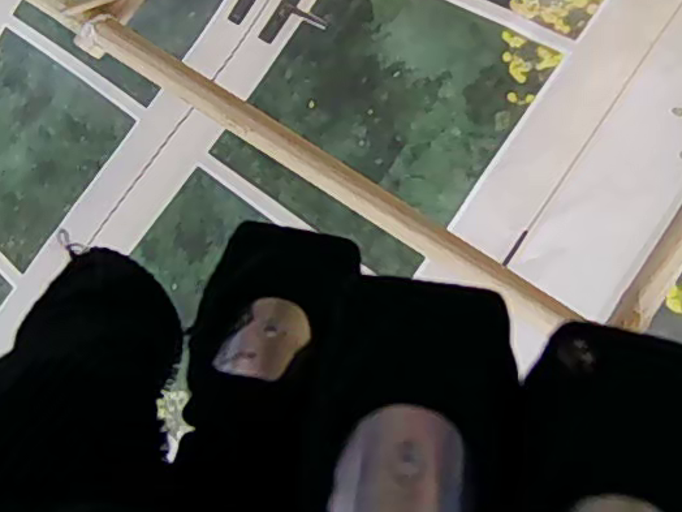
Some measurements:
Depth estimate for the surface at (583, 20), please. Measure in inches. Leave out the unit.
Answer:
19.7
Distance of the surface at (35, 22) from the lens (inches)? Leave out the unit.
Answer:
26.8
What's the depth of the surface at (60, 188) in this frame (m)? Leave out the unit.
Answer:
0.628
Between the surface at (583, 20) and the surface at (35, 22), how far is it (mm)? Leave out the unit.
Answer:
506
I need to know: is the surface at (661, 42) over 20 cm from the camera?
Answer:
Yes
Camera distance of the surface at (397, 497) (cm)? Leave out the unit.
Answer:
8.4
